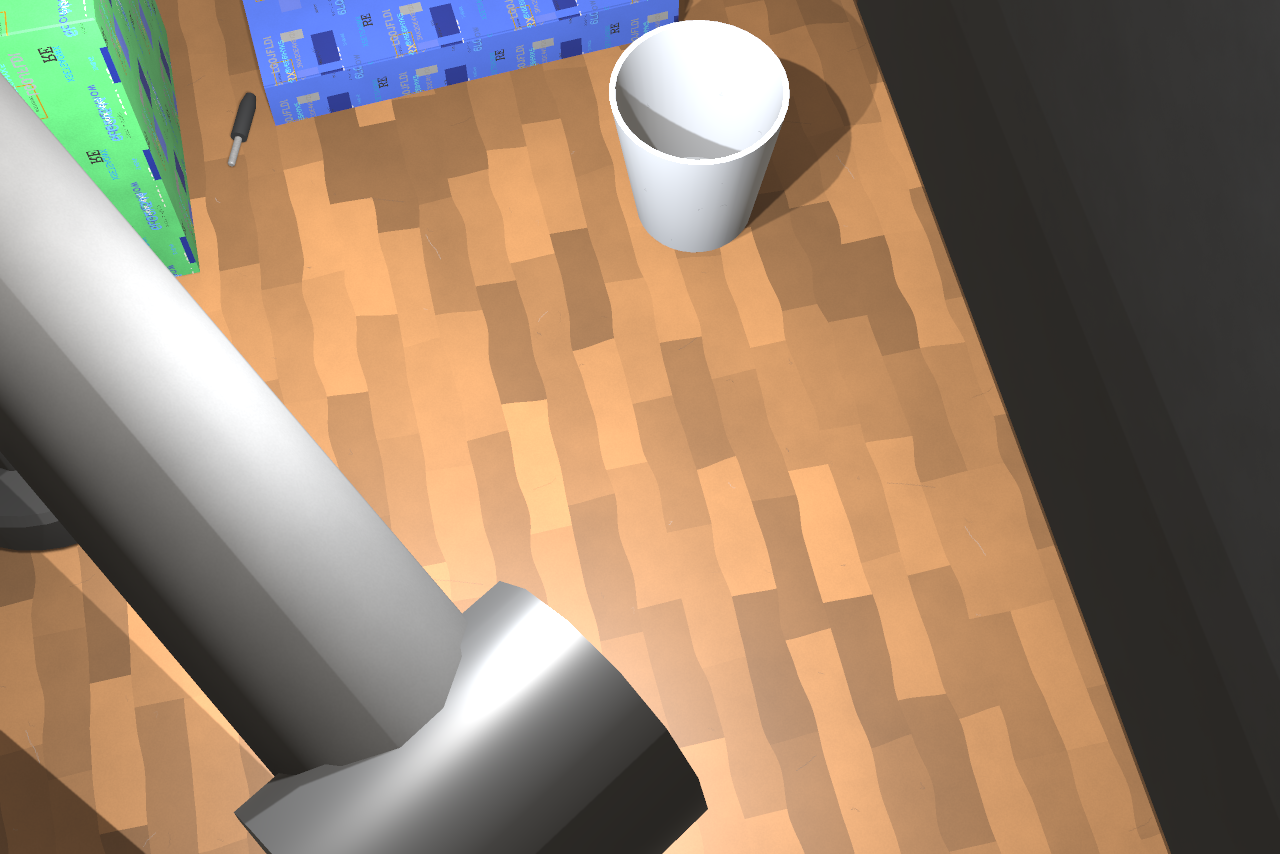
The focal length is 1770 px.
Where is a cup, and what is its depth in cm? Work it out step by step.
Pixel: (697, 117)
Endpoints: (681, 21), (735, 237)
Size in the image = √((735 - 681)² + (237 - 21)²) = 223 px
Actual size ≈ 11.4 cm
Distance = focal length × actual size / size in the image = 1770 × 11.4 / 223 = 90.5 cm
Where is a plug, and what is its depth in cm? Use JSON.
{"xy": [242, 125], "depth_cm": 95.6}
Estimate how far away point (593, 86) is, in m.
0.979
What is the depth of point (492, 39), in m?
0.956
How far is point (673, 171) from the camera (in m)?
0.848
